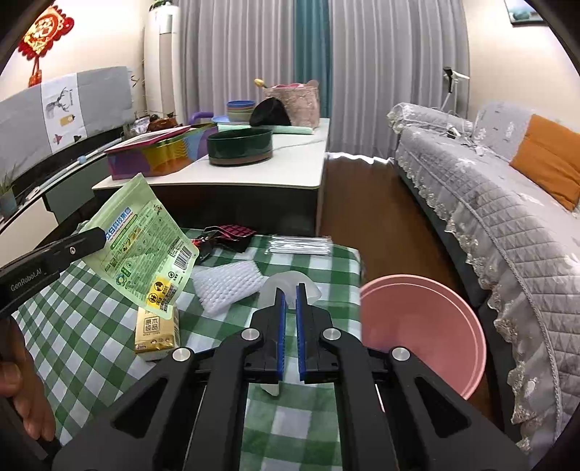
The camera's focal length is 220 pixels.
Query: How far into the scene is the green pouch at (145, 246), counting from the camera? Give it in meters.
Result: 0.18
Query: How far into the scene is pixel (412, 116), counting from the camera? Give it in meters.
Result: 1.24
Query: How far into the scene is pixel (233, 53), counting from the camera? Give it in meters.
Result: 1.52
